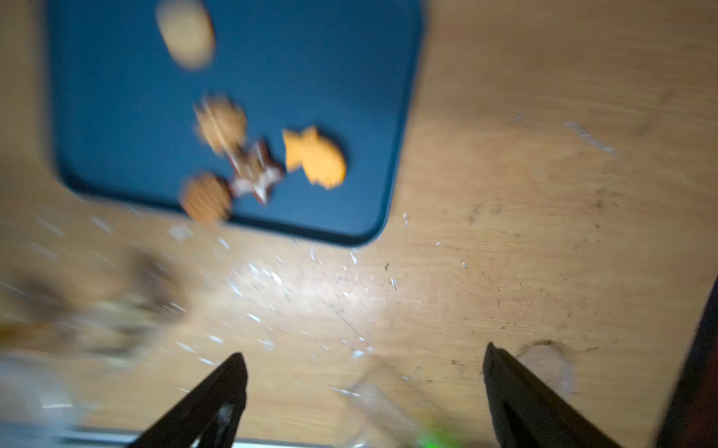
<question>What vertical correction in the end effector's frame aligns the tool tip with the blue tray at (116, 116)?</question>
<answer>It's 0.067 meters up.</answer>
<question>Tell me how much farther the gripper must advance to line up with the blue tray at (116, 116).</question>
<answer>About 0.176 meters, forward only.</answer>
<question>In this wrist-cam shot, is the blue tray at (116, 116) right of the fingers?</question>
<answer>nope</answer>
